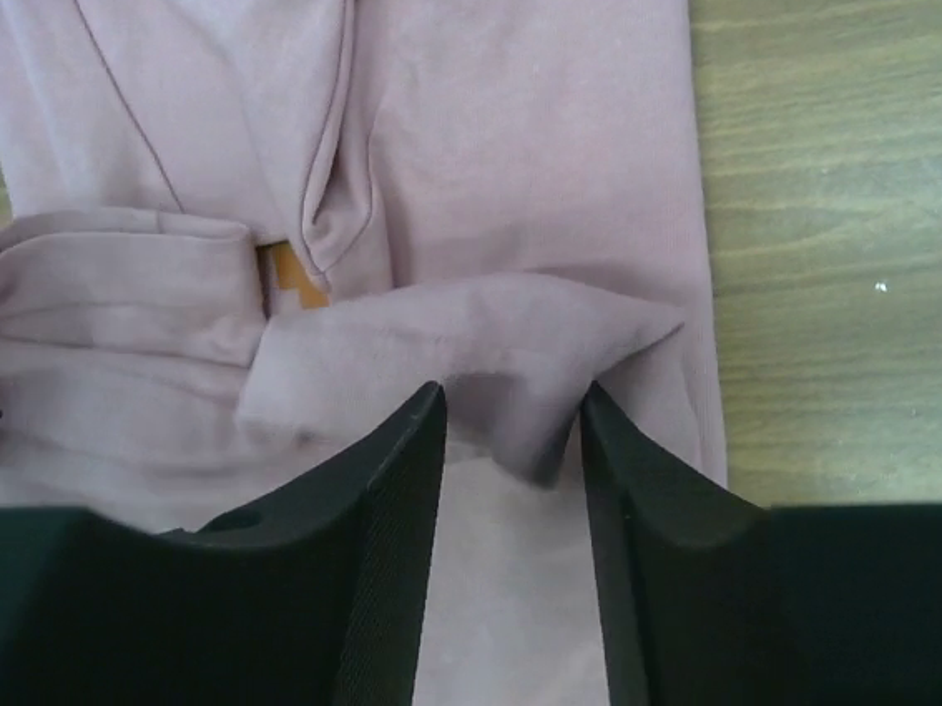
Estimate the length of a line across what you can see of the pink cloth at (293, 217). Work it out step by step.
Real size: about 20.8 cm
Edges: (24, 217), (703, 217)
Size in the image = 703 - 24 = 679 px
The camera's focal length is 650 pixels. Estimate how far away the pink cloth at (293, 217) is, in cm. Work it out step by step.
Distance from the camera = focal length * real size / size in the image = 650 * 20.8 / 679 = 19.9 cm
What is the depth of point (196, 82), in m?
0.21
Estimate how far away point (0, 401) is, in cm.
21.0
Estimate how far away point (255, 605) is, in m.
0.05
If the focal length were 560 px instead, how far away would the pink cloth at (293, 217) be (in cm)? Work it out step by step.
Distance from the camera = focal length * real size / size in the image = 560 * 20.8 / 679 = 17.2 cm
